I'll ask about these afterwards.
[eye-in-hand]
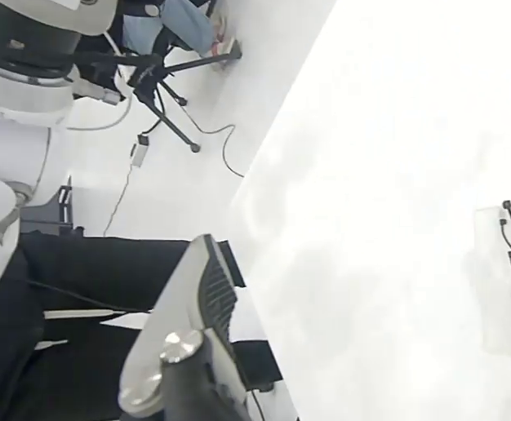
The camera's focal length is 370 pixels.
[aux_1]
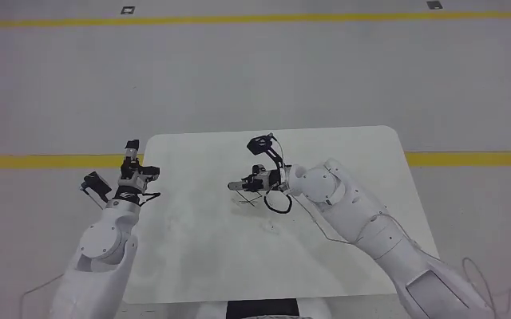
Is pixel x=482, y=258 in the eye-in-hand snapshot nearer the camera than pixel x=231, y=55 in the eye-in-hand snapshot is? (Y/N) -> Y
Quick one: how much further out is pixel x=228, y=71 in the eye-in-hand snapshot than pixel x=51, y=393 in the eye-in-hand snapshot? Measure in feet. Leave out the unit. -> 5.1
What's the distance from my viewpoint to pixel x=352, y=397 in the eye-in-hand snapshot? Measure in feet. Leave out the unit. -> 1.1
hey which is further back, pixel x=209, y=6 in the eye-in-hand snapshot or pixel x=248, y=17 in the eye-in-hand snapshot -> pixel x=209, y=6 in the eye-in-hand snapshot
